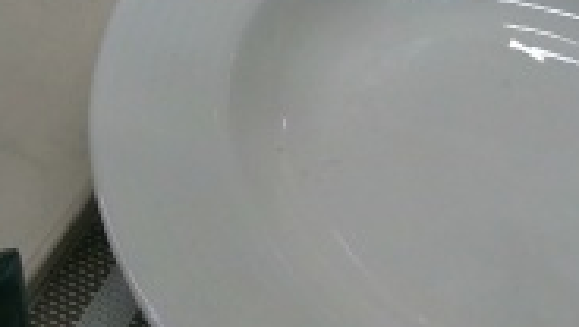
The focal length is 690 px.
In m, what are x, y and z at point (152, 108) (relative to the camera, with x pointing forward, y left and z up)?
(0.152, 0.030, 0.012)

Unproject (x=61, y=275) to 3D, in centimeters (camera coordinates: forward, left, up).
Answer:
(16.2, 5.4, -2.7)

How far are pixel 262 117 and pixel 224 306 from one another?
0.194 ft

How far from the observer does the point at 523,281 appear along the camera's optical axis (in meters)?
0.16

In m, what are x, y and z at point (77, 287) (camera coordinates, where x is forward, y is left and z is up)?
(0.160, 0.050, -0.029)

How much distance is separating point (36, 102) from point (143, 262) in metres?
0.08

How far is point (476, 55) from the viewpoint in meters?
0.20

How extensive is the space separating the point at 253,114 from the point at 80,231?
51 millimetres

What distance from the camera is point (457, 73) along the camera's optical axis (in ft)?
0.64

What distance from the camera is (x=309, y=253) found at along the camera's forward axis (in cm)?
16.0

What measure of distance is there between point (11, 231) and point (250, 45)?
74mm

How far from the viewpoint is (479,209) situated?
0.17m

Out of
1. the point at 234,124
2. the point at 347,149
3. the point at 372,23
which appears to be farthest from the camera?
the point at 372,23

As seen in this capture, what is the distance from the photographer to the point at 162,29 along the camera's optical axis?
0.543 feet

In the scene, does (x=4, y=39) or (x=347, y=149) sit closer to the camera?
(x=347, y=149)

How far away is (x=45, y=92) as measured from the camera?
0.633 ft

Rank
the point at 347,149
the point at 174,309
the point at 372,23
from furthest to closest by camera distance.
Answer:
the point at 372,23 > the point at 347,149 > the point at 174,309

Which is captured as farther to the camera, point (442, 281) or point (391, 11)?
point (391, 11)

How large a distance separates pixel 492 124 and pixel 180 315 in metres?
0.10

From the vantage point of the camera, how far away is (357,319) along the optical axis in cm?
15.0

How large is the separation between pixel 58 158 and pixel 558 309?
130mm

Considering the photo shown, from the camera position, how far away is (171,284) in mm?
128

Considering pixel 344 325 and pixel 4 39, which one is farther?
pixel 4 39
